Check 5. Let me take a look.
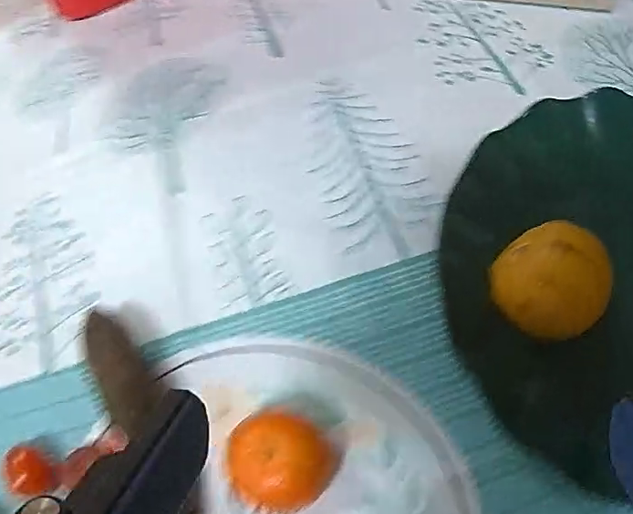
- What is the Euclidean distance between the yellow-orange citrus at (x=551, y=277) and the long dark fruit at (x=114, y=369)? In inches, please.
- 7.7 inches
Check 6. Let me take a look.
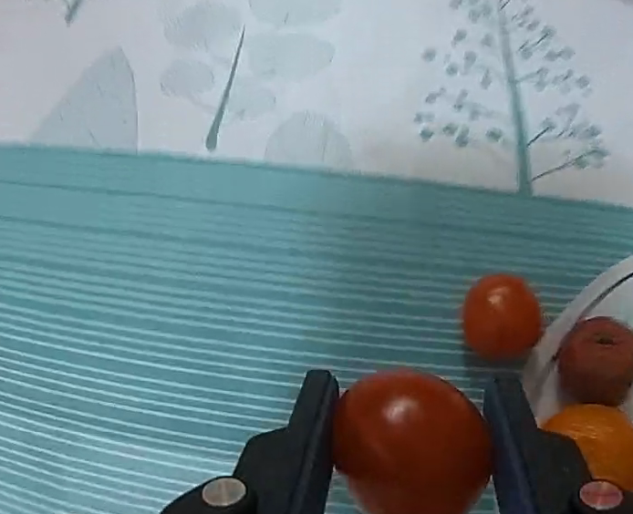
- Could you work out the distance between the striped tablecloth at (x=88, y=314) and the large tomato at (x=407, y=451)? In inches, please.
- 5.5 inches
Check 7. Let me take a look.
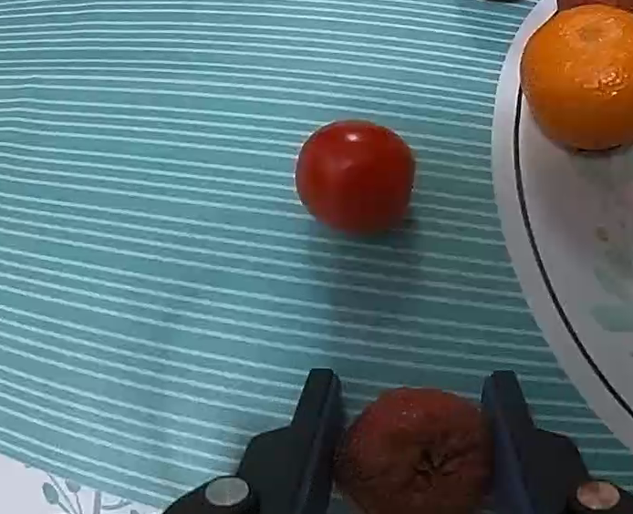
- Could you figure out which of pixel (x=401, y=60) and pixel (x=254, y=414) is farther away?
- pixel (x=401, y=60)
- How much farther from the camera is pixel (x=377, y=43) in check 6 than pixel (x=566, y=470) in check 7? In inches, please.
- 6.1 inches
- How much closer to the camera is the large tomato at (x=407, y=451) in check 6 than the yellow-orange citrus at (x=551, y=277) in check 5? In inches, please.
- 4.5 inches
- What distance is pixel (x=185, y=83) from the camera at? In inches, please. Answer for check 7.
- 6.3 inches
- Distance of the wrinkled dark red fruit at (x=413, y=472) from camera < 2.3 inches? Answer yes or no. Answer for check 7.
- no
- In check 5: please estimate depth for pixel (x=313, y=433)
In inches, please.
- 8.7 inches
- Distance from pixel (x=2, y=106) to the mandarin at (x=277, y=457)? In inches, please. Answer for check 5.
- 14.6 inches
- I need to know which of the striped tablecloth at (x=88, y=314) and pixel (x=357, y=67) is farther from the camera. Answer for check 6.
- pixel (x=357, y=67)
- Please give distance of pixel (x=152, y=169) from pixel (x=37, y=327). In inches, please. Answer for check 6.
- 3.0 inches
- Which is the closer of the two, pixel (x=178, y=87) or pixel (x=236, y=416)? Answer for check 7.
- pixel (x=236, y=416)
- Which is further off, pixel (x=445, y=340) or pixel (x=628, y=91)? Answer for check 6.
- pixel (x=628, y=91)
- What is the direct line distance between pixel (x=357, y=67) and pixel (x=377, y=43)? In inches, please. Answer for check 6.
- 0.7 inches
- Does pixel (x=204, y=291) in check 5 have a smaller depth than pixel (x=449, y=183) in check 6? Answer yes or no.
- no
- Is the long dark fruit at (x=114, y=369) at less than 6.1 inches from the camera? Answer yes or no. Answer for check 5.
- no
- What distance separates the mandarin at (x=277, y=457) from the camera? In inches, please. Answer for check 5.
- 8.4 inches
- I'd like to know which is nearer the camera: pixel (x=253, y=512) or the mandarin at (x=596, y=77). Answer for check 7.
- pixel (x=253, y=512)
